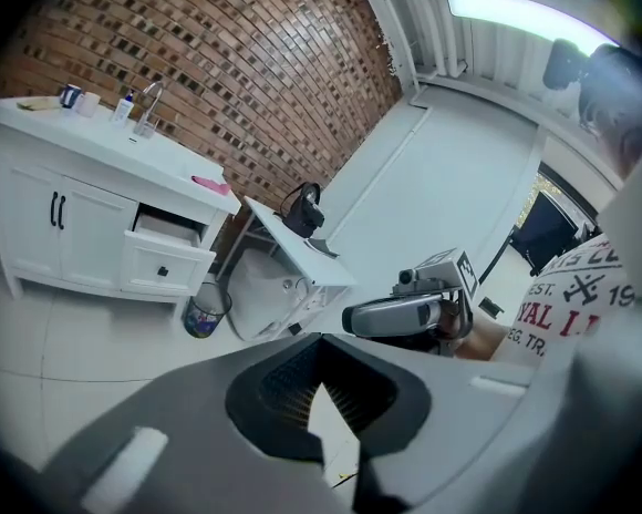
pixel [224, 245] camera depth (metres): 1.287
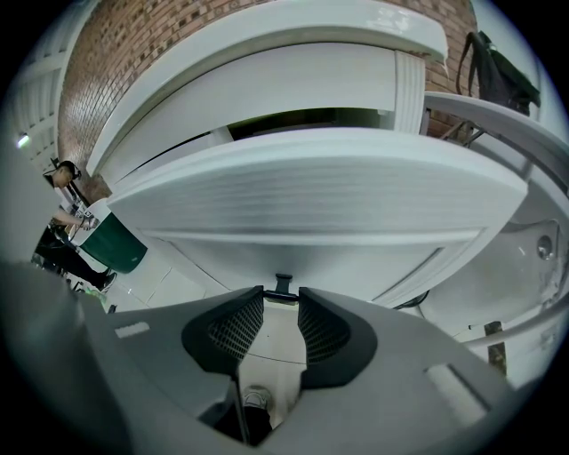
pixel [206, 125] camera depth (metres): 0.177
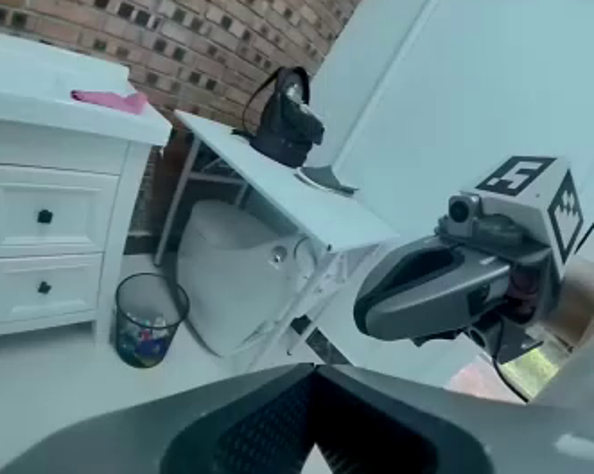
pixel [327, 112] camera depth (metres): 1.351
